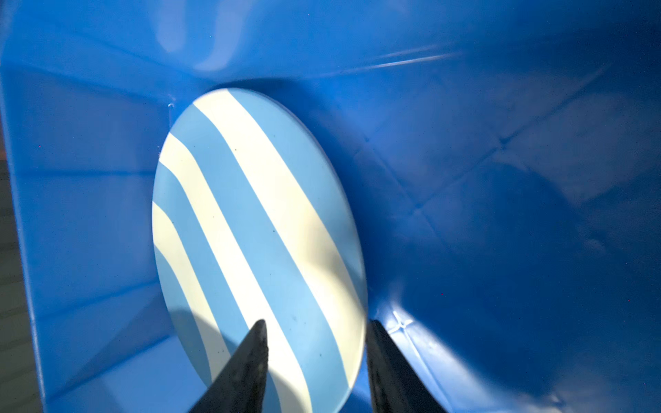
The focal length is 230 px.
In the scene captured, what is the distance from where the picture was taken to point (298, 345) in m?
0.126

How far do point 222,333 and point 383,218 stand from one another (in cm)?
14.6

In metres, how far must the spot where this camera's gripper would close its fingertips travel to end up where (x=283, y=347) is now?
0.052

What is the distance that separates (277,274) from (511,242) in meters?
0.107

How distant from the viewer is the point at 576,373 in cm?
7.4

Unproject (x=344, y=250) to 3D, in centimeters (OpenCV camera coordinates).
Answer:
(1.1, 2.0, 10.2)

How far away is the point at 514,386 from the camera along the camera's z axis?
8.3cm

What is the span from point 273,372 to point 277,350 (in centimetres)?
1.6

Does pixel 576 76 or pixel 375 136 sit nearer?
pixel 576 76

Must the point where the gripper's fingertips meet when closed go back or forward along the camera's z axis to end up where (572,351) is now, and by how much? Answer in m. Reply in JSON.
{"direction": "back", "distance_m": 0.020}

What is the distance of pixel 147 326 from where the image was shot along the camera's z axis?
0.708 ft

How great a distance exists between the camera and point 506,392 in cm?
8.5

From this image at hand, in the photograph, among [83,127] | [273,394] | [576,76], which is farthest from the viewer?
[83,127]

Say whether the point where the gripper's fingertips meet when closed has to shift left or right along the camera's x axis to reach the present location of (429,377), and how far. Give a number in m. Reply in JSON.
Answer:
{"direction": "right", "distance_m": 0.049}

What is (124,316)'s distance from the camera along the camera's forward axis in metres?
0.202

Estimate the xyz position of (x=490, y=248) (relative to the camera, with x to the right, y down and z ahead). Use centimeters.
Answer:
(6.2, 1.6, 8.4)

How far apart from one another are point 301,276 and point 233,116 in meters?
0.092

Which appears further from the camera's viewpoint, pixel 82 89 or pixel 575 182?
pixel 82 89

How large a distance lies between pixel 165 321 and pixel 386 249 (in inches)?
9.34

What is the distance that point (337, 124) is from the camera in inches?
4.52

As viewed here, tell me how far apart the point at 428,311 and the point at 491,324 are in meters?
0.022

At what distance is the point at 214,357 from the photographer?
0.587ft

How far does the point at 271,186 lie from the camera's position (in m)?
0.125

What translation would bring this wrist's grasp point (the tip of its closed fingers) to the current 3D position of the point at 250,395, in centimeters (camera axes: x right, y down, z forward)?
(-2.0, 0.6, -2.3)

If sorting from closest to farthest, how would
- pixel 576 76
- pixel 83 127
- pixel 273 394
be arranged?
pixel 576 76, pixel 273 394, pixel 83 127

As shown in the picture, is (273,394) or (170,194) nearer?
(273,394)

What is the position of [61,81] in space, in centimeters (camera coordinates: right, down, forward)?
(-16.8, -7.3, 15.1)
